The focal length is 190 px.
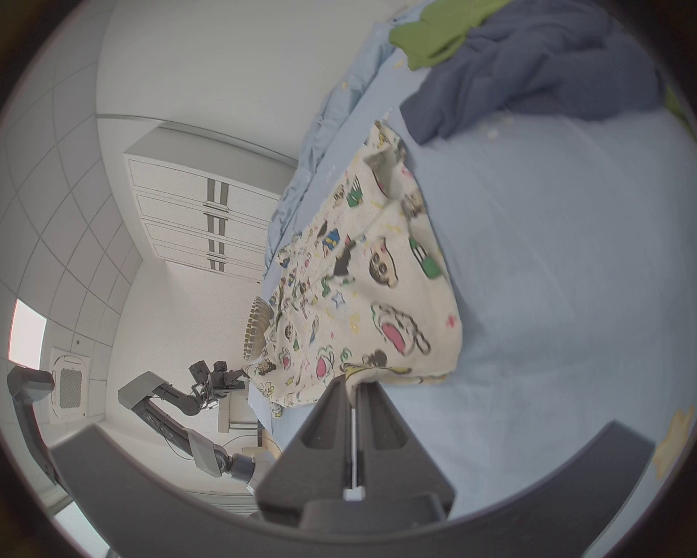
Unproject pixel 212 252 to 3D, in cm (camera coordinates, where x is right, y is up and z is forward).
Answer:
(-160.8, 31.1, 192.3)

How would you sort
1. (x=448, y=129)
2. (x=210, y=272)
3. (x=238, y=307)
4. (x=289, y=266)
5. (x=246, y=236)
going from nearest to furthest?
1. (x=448, y=129)
2. (x=289, y=266)
3. (x=246, y=236)
4. (x=210, y=272)
5. (x=238, y=307)

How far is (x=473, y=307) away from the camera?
104 millimetres

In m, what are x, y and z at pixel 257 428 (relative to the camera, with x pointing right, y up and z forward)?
(-1.552, -2.552, 2.496)

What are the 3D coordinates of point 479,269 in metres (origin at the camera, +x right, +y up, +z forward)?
(0.084, 0.006, 0.106)

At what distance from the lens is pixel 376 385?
78 mm

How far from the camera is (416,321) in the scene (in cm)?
13.6

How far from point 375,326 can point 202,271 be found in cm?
315.0

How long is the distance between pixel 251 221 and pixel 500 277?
1.877 metres

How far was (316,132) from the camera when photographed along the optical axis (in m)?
0.626

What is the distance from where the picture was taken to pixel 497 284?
93 millimetres

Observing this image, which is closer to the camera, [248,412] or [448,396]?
[448,396]

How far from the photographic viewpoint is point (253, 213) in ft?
4.978

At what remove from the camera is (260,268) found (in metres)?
2.262

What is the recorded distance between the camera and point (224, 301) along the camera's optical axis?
2576 millimetres

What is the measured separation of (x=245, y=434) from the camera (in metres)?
2.369

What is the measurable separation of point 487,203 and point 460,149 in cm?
6.8

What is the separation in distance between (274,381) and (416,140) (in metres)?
0.481

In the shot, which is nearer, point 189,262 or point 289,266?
point 289,266

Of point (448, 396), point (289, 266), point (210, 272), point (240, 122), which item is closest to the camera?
point (448, 396)

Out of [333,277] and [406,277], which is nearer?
[406,277]

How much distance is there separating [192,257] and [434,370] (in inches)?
108.58

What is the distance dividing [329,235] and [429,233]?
0.206 m
